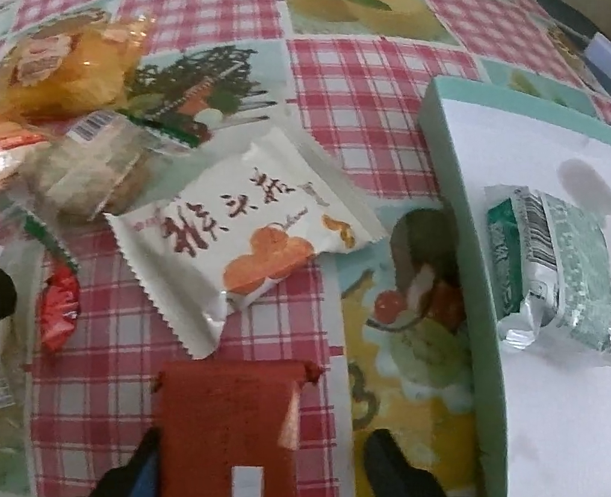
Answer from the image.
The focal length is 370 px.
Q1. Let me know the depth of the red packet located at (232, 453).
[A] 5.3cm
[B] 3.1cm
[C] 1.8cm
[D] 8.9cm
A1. [D] 8.9cm

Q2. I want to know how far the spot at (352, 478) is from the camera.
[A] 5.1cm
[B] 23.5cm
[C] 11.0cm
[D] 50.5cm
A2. [C] 11.0cm

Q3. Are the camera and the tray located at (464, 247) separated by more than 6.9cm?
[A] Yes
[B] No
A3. [A] Yes

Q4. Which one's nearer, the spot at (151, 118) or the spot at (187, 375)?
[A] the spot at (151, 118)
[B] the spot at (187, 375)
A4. [B] the spot at (187, 375)

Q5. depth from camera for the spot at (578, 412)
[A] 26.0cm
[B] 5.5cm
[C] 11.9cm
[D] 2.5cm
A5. [C] 11.9cm

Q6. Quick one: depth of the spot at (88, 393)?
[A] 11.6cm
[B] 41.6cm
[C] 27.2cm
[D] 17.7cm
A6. [A] 11.6cm

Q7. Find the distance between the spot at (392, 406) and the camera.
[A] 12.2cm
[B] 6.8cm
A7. [A] 12.2cm

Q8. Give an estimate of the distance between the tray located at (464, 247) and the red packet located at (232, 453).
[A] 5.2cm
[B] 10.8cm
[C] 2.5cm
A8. [B] 10.8cm

